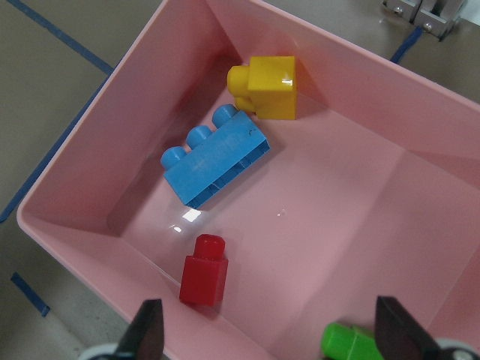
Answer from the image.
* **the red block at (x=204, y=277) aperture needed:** 3.8 centimeters
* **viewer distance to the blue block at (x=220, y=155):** 31.5 centimeters
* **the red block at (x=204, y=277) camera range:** 30.1 centimeters
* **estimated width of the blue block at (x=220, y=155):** 6.2 centimeters
